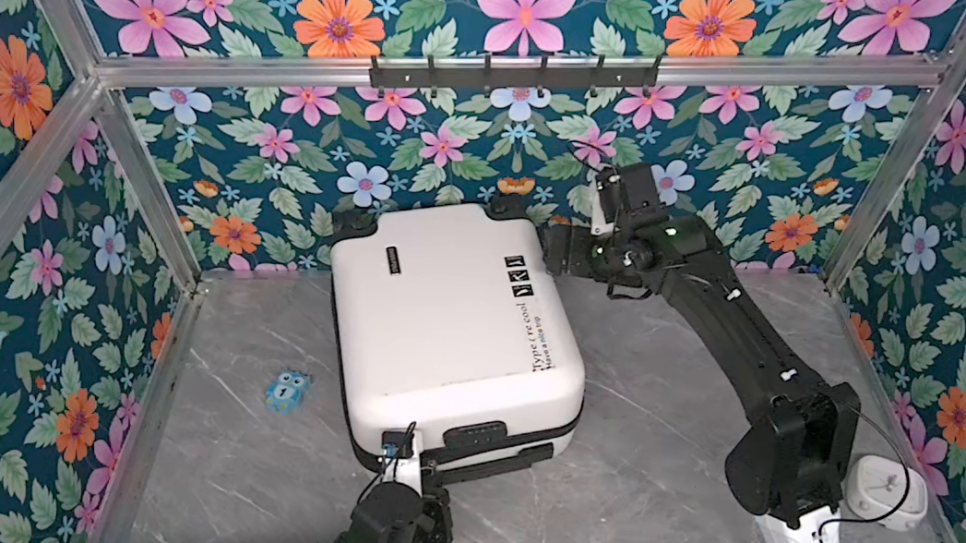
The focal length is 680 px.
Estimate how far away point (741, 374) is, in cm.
62.8
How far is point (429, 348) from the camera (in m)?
0.862
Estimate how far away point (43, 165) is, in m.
0.835
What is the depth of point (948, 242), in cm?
97.8
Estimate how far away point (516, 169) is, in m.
1.097
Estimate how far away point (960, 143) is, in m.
0.951
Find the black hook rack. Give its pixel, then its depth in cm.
(487, 76), 94.1 cm
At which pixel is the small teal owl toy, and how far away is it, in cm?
(286, 394), 104.4 cm
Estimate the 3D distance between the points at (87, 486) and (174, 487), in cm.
12.4
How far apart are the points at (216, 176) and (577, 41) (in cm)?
60.6
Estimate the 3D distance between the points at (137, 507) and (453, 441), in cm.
47.8
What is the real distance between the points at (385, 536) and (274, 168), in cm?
67.1
